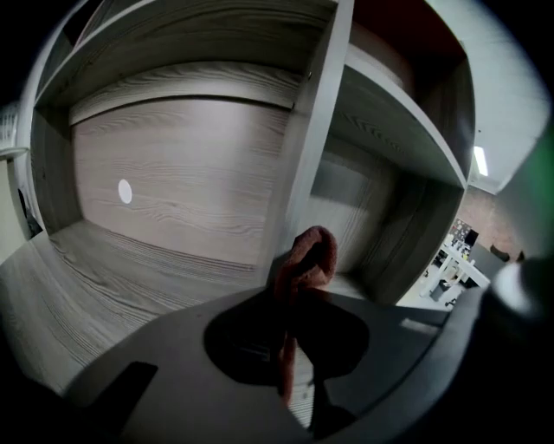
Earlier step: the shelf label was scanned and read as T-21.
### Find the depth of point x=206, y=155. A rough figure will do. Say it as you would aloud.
Sixteen centimetres.

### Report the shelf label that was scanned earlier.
T-21

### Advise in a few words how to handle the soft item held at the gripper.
Grip it firmly; it won't be crushed

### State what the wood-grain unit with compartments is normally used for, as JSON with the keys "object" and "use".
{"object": "wood-grain shelving unit", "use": "storing and displaying items"}

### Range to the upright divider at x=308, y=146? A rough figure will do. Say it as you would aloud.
Six centimetres.

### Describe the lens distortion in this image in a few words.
Strong fisheye curvature, dark corners

